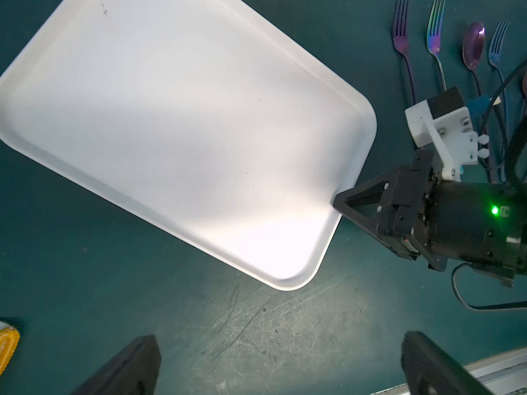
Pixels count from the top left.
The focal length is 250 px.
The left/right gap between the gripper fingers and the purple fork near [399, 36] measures 0.15 m right.
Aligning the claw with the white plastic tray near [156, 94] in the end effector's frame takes 0.12 m left and 0.06 m up.
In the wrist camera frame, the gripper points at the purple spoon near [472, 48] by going up.
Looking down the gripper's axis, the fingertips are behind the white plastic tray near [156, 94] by 0.19 m.
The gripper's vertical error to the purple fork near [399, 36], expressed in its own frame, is 0.11 m up.
